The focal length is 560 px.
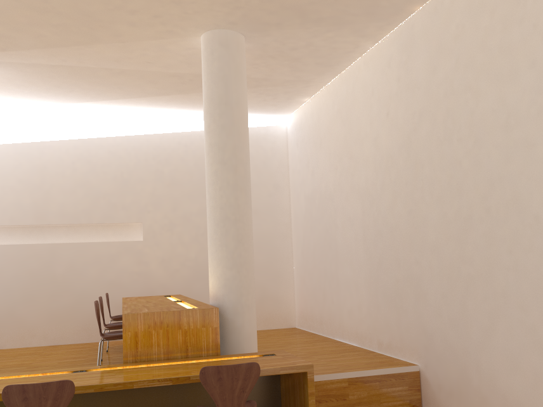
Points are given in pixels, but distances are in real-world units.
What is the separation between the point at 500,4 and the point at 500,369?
98.9 inches

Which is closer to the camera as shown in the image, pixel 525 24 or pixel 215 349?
pixel 525 24

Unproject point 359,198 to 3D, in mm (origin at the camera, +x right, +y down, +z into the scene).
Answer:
(964, -58, 6171)

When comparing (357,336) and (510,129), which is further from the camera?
(357,336)

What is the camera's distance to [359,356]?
554 cm

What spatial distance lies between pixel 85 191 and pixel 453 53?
17.8ft

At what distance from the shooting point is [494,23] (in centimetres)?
393

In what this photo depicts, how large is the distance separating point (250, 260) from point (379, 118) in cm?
195

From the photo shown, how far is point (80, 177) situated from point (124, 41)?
9.58 feet

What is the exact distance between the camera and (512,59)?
148 inches

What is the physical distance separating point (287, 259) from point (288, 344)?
6.86 feet

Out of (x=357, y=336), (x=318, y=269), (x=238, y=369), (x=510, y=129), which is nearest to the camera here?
(x=238, y=369)

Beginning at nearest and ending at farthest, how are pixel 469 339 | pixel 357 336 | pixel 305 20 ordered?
1. pixel 469 339
2. pixel 305 20
3. pixel 357 336

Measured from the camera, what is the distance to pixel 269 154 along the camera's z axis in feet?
28.5

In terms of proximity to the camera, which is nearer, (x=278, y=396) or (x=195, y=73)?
(x=278, y=396)

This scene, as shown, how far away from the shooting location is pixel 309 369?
3.90 meters

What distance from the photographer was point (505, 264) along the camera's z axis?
3827 millimetres

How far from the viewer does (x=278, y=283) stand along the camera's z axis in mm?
8469

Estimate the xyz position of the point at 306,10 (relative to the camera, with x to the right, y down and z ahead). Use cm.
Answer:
(30, -169, 496)

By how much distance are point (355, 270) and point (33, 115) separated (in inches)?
199

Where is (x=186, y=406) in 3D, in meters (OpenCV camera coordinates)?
(-0.66, 1.58, 4.35)

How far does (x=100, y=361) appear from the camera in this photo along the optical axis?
5.61 m

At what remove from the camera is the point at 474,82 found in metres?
4.15
